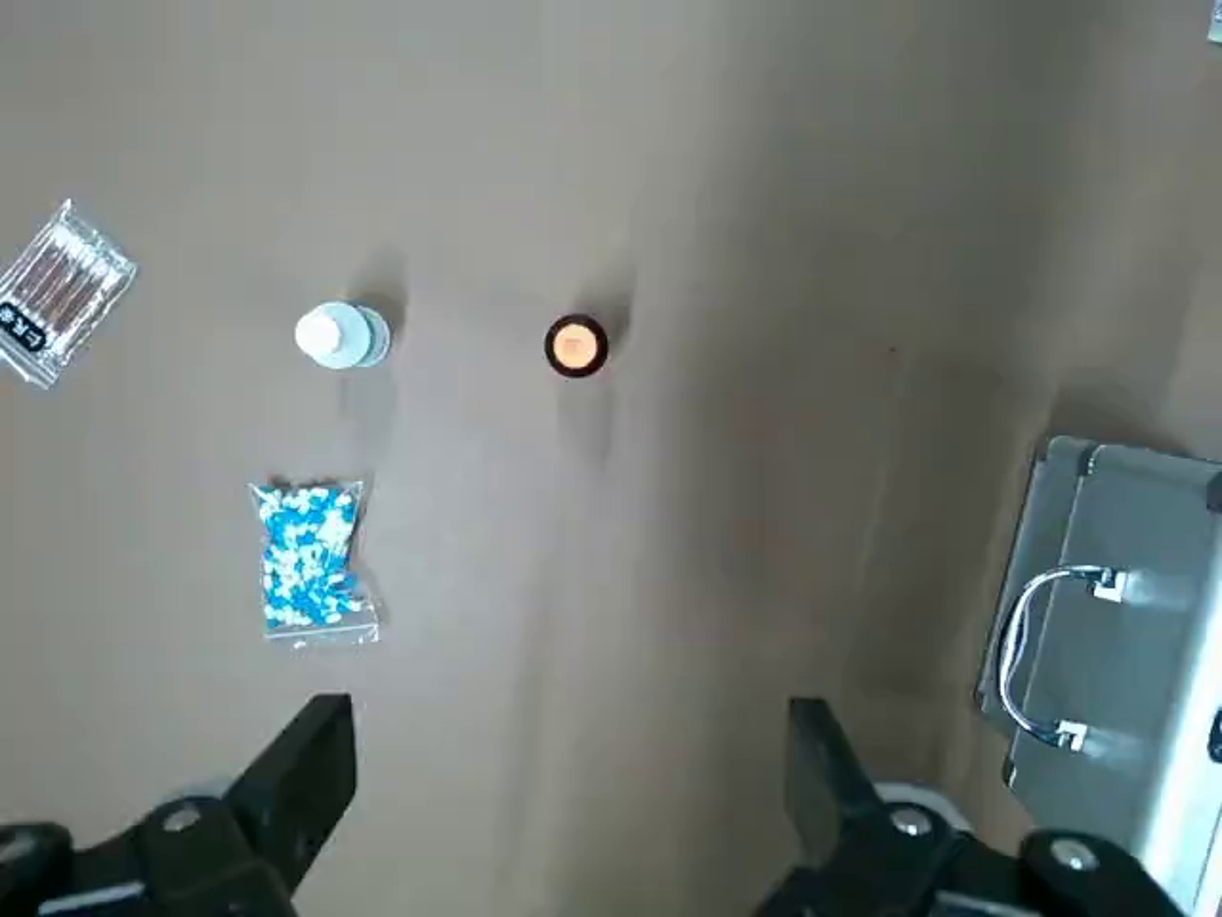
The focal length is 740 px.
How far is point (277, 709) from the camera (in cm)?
62.4
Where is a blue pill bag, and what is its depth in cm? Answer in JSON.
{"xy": [316, 602], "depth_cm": 60.4}
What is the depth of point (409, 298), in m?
0.57
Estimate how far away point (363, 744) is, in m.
0.63
